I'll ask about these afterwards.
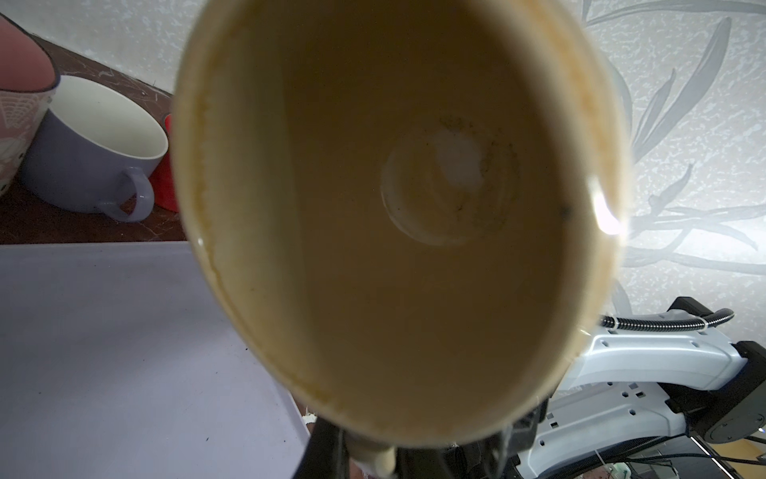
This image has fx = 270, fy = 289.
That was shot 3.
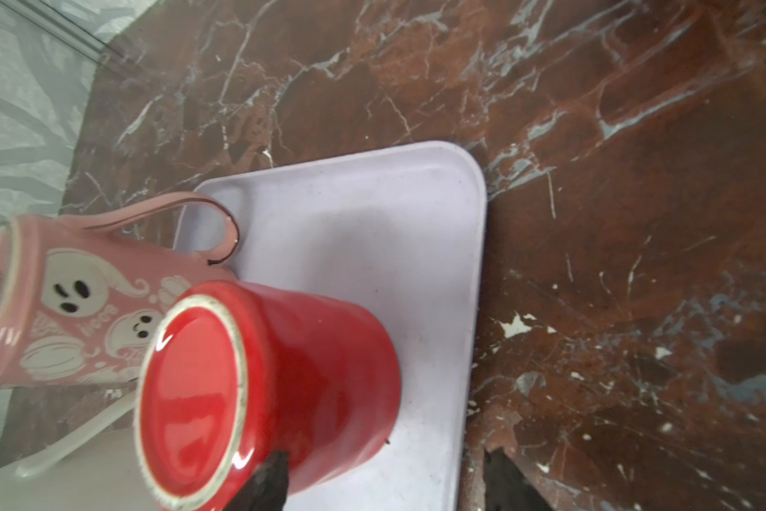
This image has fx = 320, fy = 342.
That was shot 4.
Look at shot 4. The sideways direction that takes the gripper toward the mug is left.
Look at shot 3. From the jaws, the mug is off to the left as seen in the photo.
